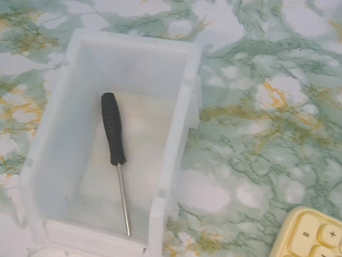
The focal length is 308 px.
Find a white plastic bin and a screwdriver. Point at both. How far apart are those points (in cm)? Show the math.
White plastic bin: pixel (134, 46), depth ≈ 27.0 cm
Screwdriver: pixel (114, 146), depth ≈ 31.3 cm
Offset in the image plane ≈ 8.3 cm
Depth offset = 31.3 - 27.0 = 4.3 cm
Straight-line distance = sqrt(offset in the image plane^2 + depth offset^2) = sqrt(8.3^2 + 4.3^2) = 9.3 cm
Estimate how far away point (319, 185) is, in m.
0.292
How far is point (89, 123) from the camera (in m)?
0.318
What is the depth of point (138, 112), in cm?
33.7
